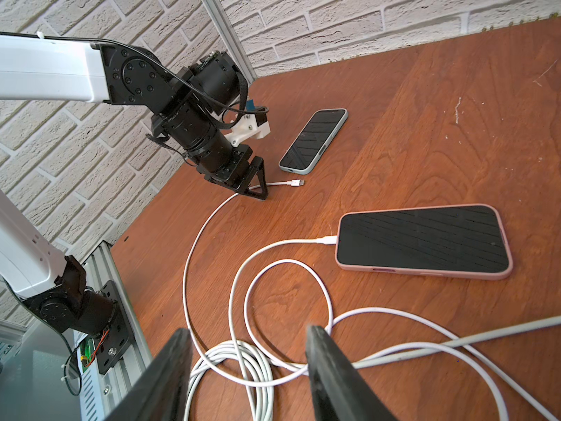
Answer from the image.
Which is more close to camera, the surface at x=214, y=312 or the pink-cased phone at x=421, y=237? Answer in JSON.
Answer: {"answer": "pink-cased phone at x=421, y=237"}
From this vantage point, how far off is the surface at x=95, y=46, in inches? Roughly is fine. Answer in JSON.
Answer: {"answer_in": 9}
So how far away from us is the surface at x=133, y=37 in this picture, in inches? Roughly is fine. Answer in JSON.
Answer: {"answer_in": 23}
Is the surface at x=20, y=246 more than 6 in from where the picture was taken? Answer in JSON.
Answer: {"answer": true}
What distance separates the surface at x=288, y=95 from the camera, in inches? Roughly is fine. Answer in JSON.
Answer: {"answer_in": 25}
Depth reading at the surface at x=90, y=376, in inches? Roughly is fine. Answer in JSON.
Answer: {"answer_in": 15}
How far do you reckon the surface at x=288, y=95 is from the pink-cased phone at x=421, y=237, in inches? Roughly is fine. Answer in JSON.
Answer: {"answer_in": 19}
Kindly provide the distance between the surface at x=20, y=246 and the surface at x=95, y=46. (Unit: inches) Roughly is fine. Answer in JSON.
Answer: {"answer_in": 11}
